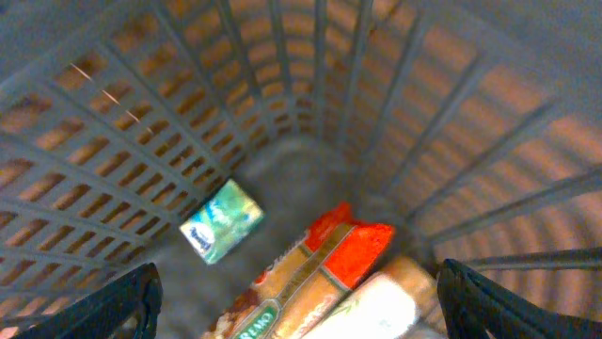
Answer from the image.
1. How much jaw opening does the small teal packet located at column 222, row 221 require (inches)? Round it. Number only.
3
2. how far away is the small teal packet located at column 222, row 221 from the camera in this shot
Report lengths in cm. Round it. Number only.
33
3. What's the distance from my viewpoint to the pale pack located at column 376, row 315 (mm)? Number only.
255
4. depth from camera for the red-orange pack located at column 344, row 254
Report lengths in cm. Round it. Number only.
26
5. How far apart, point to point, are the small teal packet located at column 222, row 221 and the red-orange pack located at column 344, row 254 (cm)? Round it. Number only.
14
